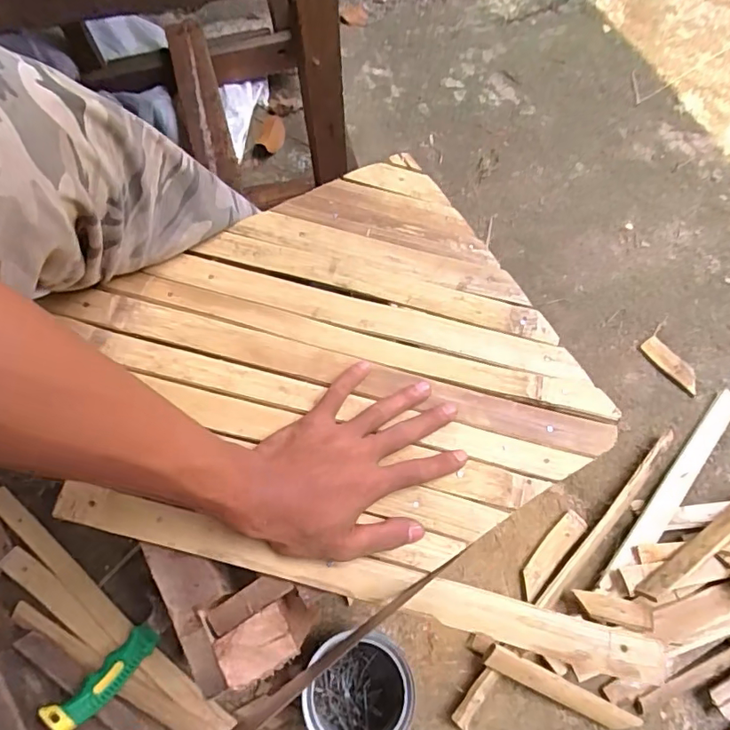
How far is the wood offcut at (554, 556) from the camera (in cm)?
65.8
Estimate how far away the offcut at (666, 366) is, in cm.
76.3
